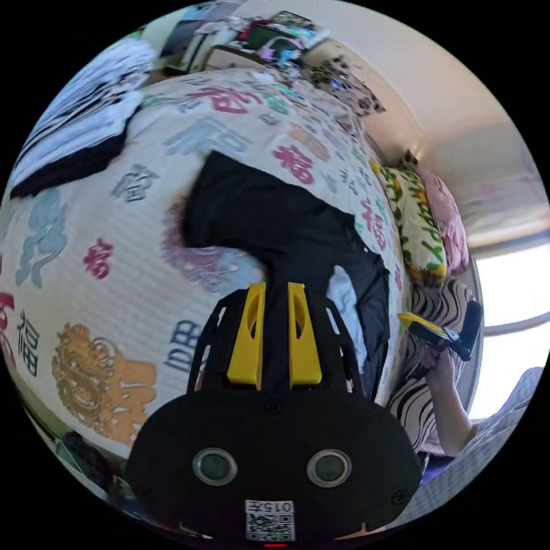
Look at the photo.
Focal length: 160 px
**What is the depth value of the point at column 242, row 209?
A. 157 millimeters
B. 103 millimeters
C. 239 millimeters
D. 365 millimeters**
C

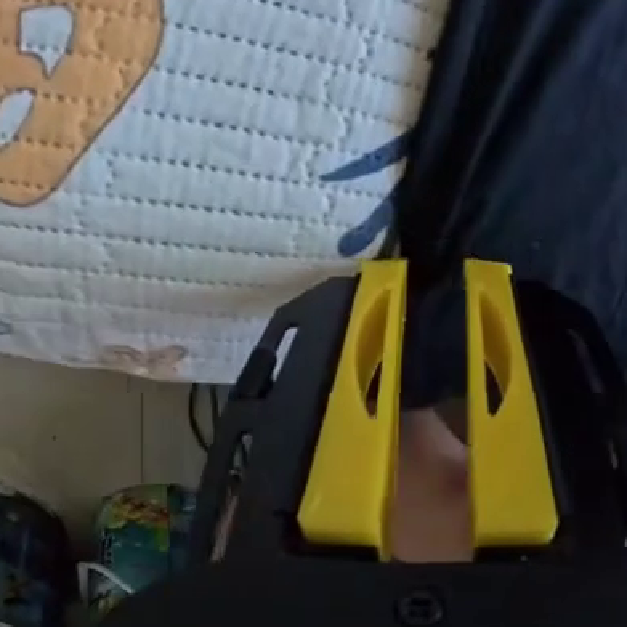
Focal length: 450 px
**What is the depth value of the point at column 539, row 231?
A. 18 millimeters
B. 180 millimeters
C. 84 millimeters
D. 39 millimeters**
B

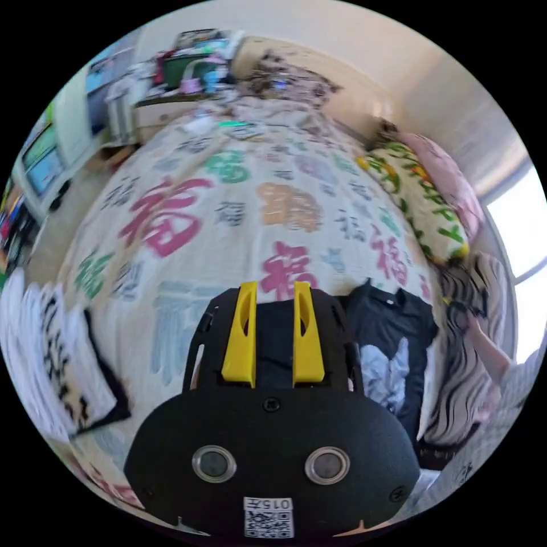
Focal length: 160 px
**What is the depth value of the point at column 259, row 154?
A. 247 millimeters
B. 79 millimeters
C. 438 millimeters
D. 139 millimeters**
C

